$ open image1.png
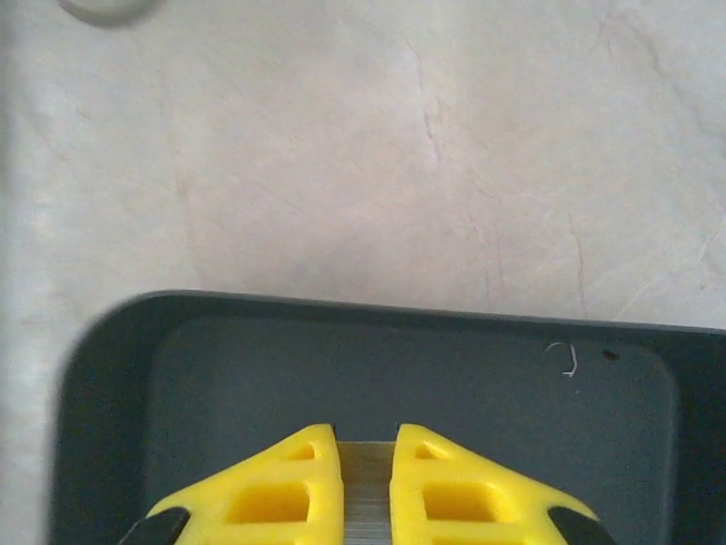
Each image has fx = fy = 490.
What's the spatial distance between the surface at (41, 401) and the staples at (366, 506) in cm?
Around 11.7 centimetres, point to point.
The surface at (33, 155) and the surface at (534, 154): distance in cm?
Around 15.7 centimetres.
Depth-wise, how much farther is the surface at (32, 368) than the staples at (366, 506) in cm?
6.2 centimetres behind.
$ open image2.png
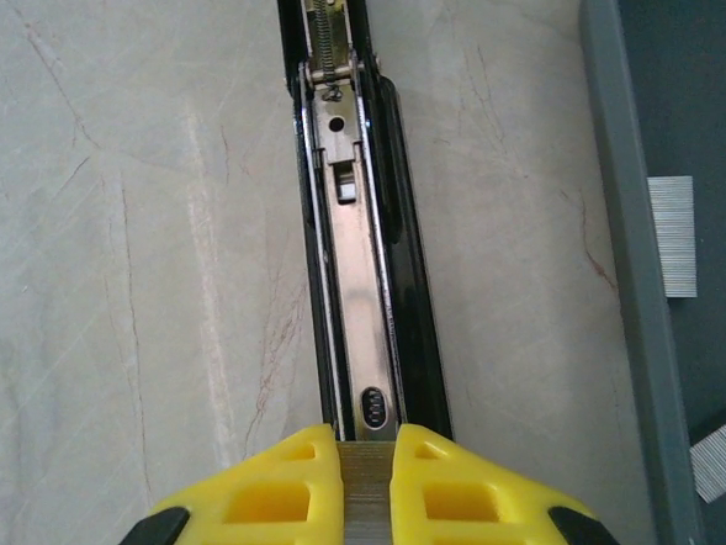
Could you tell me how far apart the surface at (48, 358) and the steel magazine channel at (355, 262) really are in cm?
About 11.6 centimetres.
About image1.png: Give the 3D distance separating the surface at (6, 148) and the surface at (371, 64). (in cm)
Estimated: 11.6 centimetres.
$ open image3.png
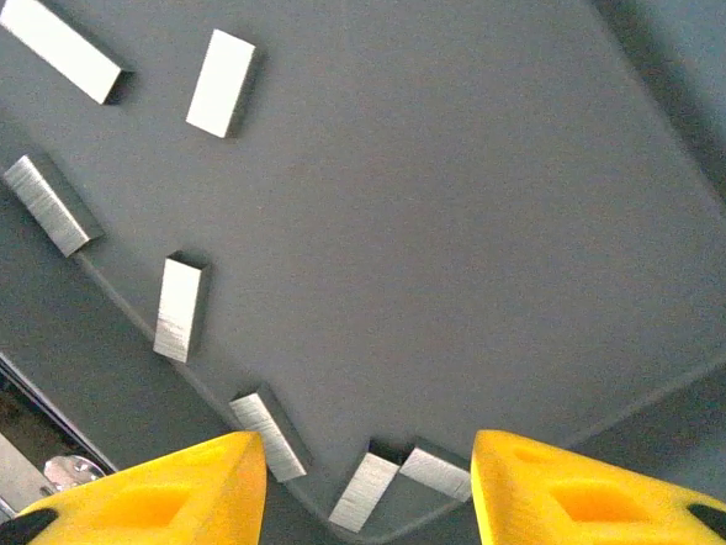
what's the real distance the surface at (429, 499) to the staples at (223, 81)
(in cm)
Best guess: 15.2 centimetres.
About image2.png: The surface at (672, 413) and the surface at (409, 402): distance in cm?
5.6 centimetres
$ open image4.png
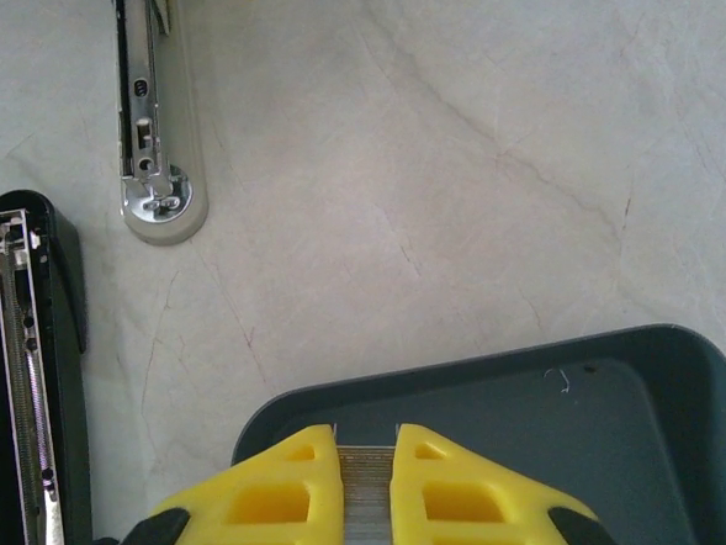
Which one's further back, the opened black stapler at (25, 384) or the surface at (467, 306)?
The surface at (467, 306) is deeper.
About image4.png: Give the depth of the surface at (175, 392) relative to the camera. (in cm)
20.0 centimetres, roughly.
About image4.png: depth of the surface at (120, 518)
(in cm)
Around 18.6 centimetres.
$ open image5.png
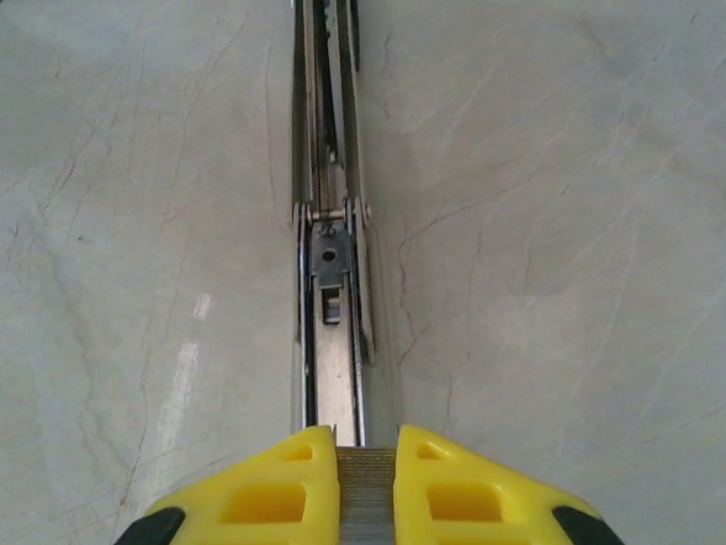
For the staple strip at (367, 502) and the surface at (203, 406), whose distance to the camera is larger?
That's the surface at (203, 406).
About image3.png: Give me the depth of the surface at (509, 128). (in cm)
Around 13.3 centimetres.
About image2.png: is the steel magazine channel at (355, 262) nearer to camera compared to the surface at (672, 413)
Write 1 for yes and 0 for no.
0
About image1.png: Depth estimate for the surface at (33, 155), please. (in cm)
14.7 centimetres or so.
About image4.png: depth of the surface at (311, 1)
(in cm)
Somewhere near 25.6 centimetres.
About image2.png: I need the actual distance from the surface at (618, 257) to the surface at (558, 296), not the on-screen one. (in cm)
My estimate is 1.8 centimetres.
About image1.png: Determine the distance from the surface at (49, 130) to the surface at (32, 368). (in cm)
About 7.3 centimetres apart.
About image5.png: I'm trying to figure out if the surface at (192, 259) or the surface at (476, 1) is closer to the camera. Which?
The surface at (192, 259) is nearer.
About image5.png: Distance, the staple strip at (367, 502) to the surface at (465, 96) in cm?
Best guess: 16.0 centimetres.
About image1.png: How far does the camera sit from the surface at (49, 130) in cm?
Maybe 14.8 centimetres.
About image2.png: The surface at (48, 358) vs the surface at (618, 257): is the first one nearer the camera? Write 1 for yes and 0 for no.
0
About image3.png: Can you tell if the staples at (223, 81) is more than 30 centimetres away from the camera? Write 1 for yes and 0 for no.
0
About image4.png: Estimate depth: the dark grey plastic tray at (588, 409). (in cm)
It's 20.8 centimetres away.
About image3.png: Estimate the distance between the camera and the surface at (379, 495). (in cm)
The depth is 16.8 centimetres.
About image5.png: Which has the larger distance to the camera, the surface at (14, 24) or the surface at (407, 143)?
The surface at (14, 24) is further.
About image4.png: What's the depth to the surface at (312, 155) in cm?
Roughly 23.3 centimetres from the viewpoint.
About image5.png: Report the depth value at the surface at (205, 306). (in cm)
Close to 17.0 centimetres.
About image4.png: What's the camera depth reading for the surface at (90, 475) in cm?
That's 18.9 centimetres.
